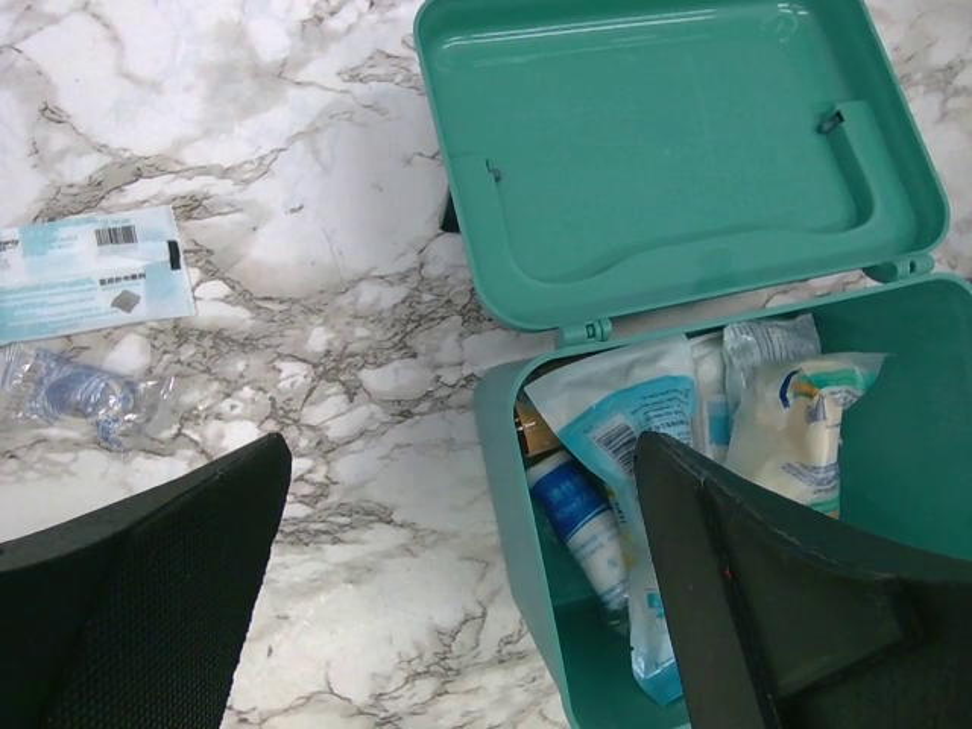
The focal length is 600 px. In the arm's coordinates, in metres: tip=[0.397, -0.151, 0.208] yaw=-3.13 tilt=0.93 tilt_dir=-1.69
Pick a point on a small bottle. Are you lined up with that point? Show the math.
Small bottle: at (574, 508)
Where the gripper would land if it went straight down: (419, 419)
Offset right in the picture ~ 0.077 m
Offset up in the picture ~ -0.045 m
Picture right, in the arm's axes = (cos(yaw), sin(yaw)) = (cos(-3.13), sin(-3.13)) = (-1.000, -0.012)
Picture up, in the arm's axes = (-sin(yaw), cos(yaw)) = (0.012, -1.000)
Move = offset right * picture right + offset up * picture up = 0.077 * (-1.000, -0.012) + (-0.045) * (0.012, -1.000) = (-0.078, 0.044) m
Goal = tip + move = (0.397, -0.151) + (-0.078, 0.044) = (0.319, -0.107) m
Length of the move = sqrt((-0.078)**2 + 0.044**2) = 0.090 m
Lined up (within 0.02 m)? 0.090 >= 0.02, so no
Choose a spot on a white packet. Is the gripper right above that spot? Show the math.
White packet: at (784, 444)
Where the gripper would land if it went straight down: (419, 419)
Offset right in the picture ~ 0.160 m
Offset up in the picture ~ -0.010 m
Picture right, in the arm's axes = (cos(yaw), sin(yaw)) = (cos(-3.13), sin(-3.13)) = (-1.000, -0.012)
Picture up, in the arm's axes = (-sin(yaw), cos(yaw)) = (0.012, -1.000)
Move = offset right * picture right + offset up * picture up = 0.160 * (-1.000, -0.012) + (-0.010) * (0.012, -1.000) = (-0.160, 0.008) m
Goal = tip + move = (0.397, -0.151) + (-0.160, 0.008) = (0.237, -0.143) m
Length of the move = sqrt((-0.160)**2 + 0.008**2) = 0.160 m
Lined up (within 0.02 m)? 0.160 >= 0.02, so no
